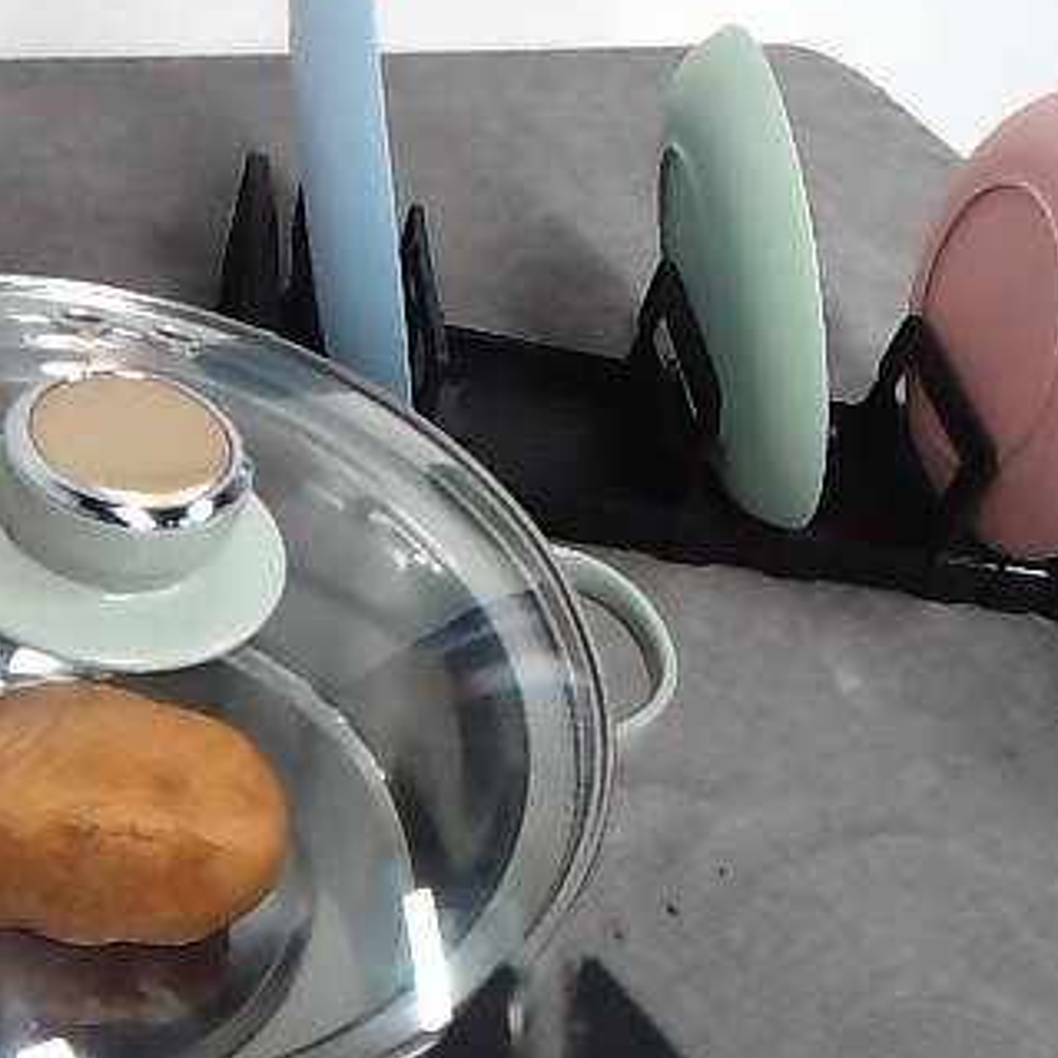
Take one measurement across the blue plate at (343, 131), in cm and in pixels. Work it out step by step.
Actual size ≈ 3.0 cm
Edges: (296, 157), (388, 147)
Size in the image = √((388 - 296)² + (157 - 147)²) = 93 px
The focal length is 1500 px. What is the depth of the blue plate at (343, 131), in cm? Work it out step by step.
Depth = focal length × actual size / size in the image = 1500 × 3.0 / 93 = 48.4 cm
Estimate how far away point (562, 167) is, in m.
0.862
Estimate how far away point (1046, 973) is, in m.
0.552
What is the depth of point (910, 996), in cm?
52.2
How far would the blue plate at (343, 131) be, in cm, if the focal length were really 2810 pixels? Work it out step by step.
Depth = focal length × actual size / size in the image = 2810 × 3.0 / 93 = 90.6 cm
